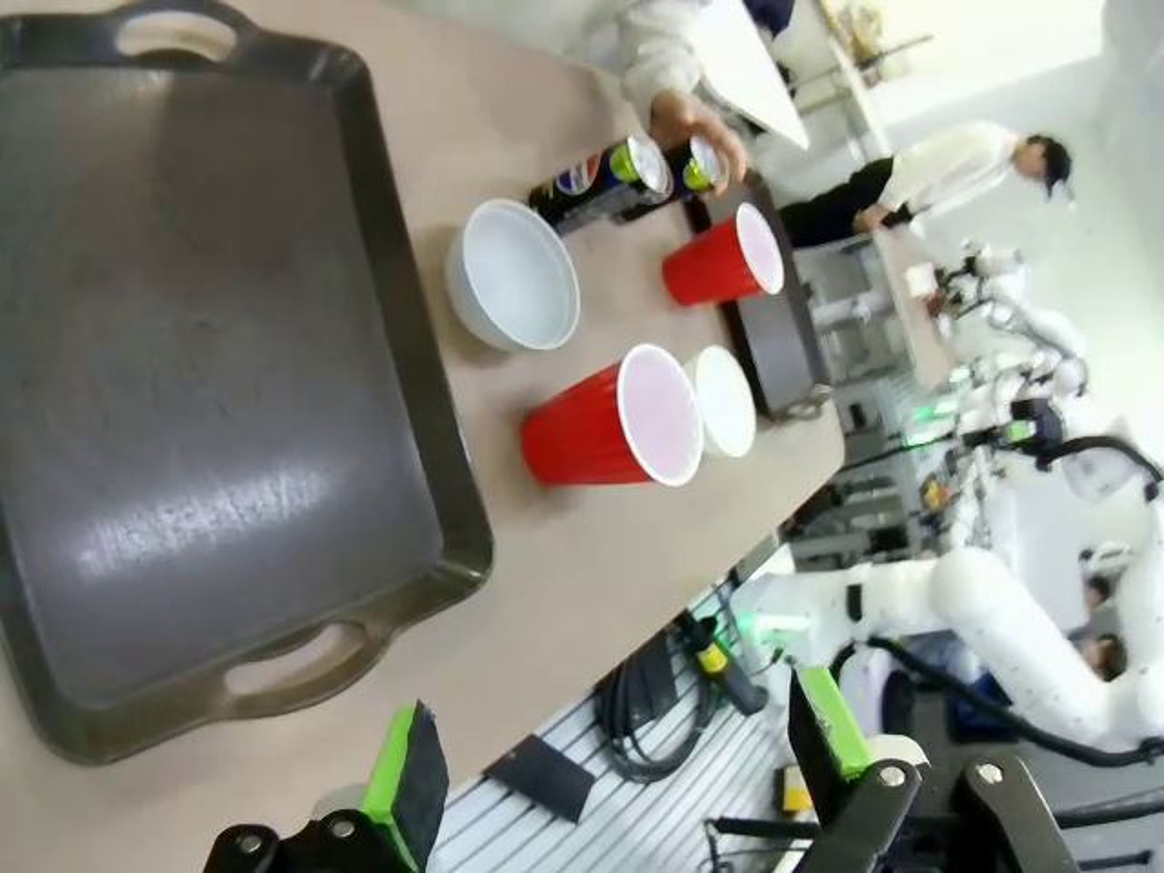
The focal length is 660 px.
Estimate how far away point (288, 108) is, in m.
0.376
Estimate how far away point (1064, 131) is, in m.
3.738
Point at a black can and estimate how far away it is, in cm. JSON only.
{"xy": [628, 171], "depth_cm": 49.8}
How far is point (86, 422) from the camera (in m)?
0.258
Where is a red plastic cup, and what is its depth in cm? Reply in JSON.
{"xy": [628, 426], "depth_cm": 45.7}
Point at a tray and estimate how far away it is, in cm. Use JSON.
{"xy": [237, 473], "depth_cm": 31.8}
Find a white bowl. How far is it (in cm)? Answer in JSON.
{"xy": [511, 277], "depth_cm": 51.0}
